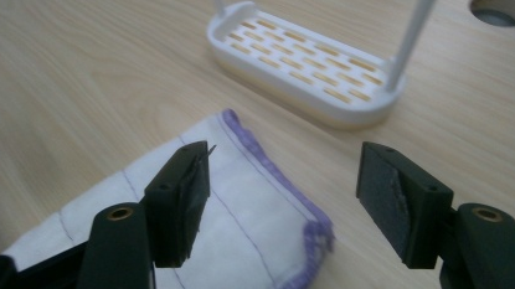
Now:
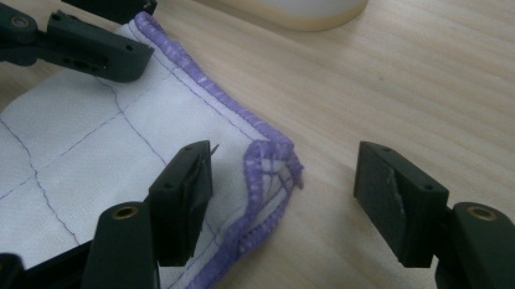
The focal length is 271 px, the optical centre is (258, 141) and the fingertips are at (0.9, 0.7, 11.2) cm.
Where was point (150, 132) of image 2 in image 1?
[228, 199]
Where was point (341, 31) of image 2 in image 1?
[369, 133]
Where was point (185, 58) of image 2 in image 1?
[255, 146]
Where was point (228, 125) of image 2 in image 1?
[285, 201]
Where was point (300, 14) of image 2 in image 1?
[340, 120]
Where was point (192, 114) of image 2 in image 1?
[259, 189]
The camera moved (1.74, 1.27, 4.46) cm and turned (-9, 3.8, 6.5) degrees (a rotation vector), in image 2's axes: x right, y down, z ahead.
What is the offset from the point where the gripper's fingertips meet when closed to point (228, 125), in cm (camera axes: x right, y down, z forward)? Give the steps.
Same point in image 1: (285, 201)
Lens distortion: small
Without the rotation = (285, 201) rotated by (9, -3.8, -6.5) degrees = (271, 155)
Disparity in x = 271 - 228 = 43 px
Pixels from centre = 271 - 258 = 13 px
Depth = (focal length · move right - pixels from centre · move ahead) / disparity = (271 · 1.74 - 13 · 4.46) / 43 = (471.54 - 57.98) / 43 = 413.56 / 43 = 9.6 cm
Right of the camera = (x - centre x) · depth / focal length = (228 - 258) · 9.6 / 271 = -1.1 cm
Down from the camera = (y - centre y) · depth / focal length = (125 - 141) · 9.6 / 271 = -0.6 cm
Offset = (right, down, depth) - fingertips = (-1.1, -0.6, 9.6) - (0.9, 0.7, 11.2) = (-2.0, -1.3, -1.6) cm
Between the fingers? maybe
